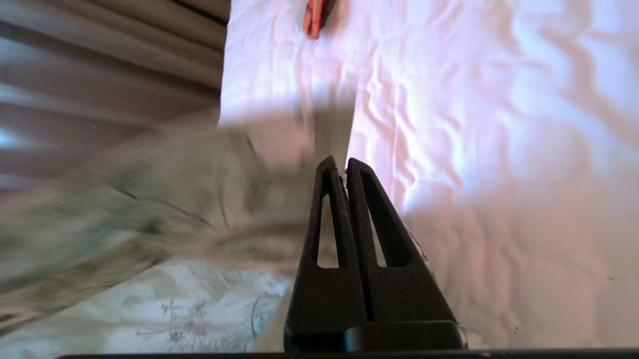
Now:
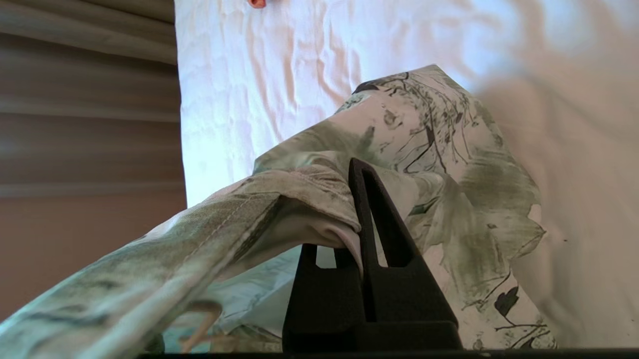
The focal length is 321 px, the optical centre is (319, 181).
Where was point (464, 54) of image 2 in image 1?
[513, 95]
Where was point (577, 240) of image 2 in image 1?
[624, 280]
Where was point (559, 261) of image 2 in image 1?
[604, 300]
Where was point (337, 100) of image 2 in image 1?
[381, 128]
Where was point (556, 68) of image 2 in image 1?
[605, 114]
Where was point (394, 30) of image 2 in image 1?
[444, 69]
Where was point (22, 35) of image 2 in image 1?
[83, 45]
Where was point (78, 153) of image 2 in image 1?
[110, 157]
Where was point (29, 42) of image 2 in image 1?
[87, 51]
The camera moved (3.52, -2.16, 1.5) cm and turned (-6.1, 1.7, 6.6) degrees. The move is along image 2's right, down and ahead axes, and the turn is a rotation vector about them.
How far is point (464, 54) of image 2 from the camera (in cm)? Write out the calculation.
In image 1: (513, 95)
Lens distortion: small
Corrected for the turn = (513, 95) rotated by (6.1, -1.7, -6.6) degrees = (494, 37)
Shift in x = 494 - 464 = 30 px
Pixels from centre = 494 - 319 = 175 px
Depth = (focal length × move right - pixels from centre × move ahead) / shift = (321 × 3.52 - 175 × 1.5) / 30 = (1129.92 - 262.5) / 30 = 867.42 / 30 = 28.9 cm
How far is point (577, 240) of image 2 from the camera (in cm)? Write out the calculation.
In image 1: (624, 280)
Lens distortion: small
Corrected for the turn = (624, 280) rotated by (6.1, -1.7, -6.6) degrees = (607, 208)
Shift in y = 208 - 240 = -32 px
Pixels from centre = 208 - 181 = 27 px
Depth = (focal length × move down - pixels from centre × move ahead) / shift = (321 × (-2.16) - 27 × 1.5) / (-32) = (-693.36 - 40.5) / (-32) = -733.86 / (-32) = 22.9 cm
